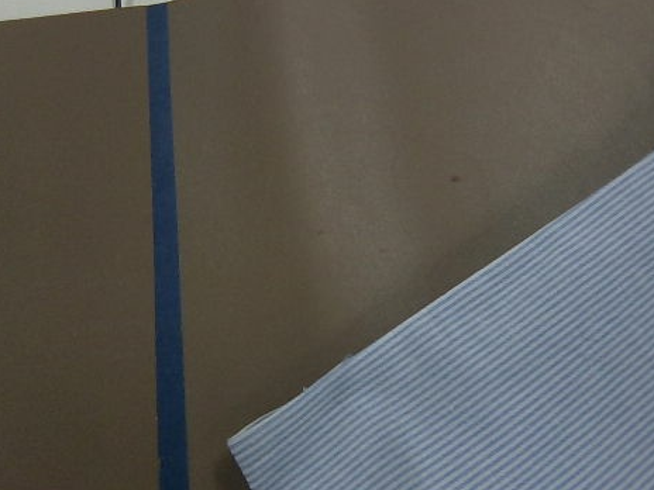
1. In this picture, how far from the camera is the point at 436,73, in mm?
290 mm
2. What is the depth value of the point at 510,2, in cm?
30.6 cm
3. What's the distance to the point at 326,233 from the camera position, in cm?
26.0 cm
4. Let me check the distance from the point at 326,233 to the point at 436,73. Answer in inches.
3.6 in
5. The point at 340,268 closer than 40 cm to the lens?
yes
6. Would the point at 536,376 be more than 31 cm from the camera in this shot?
no
